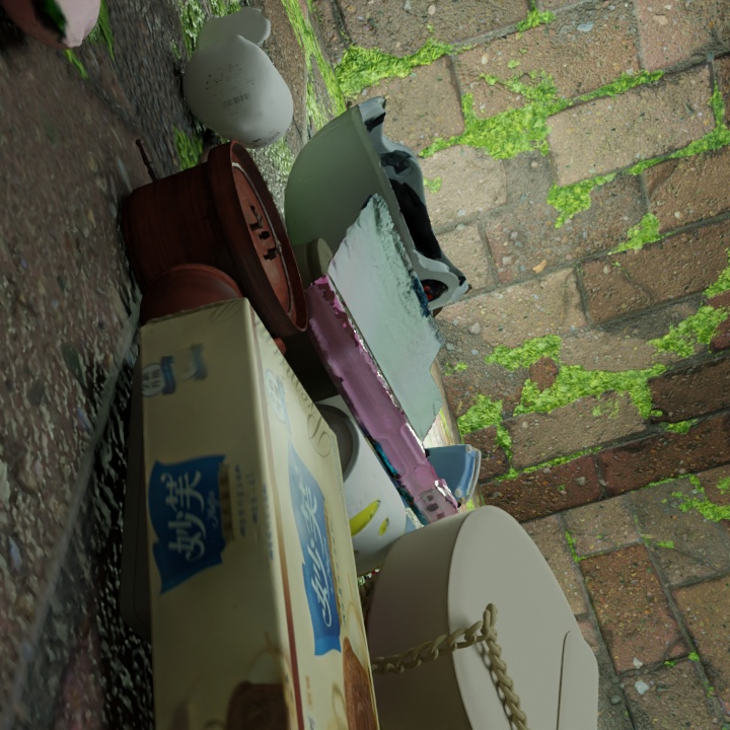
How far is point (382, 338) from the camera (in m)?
0.658
